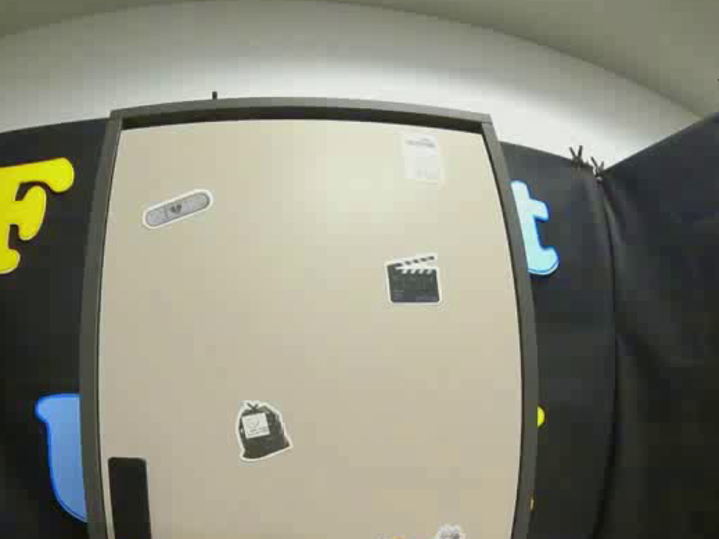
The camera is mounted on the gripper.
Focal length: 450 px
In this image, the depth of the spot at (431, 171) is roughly 16.1 inches.
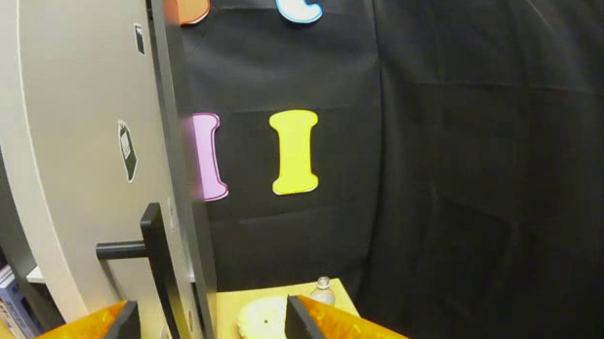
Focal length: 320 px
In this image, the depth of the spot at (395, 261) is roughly 42.5 inches.
